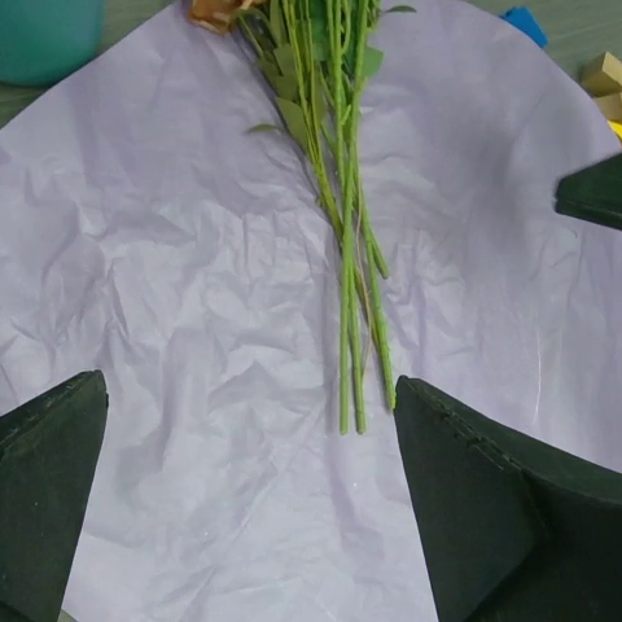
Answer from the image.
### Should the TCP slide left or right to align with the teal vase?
left

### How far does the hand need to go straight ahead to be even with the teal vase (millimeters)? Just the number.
234

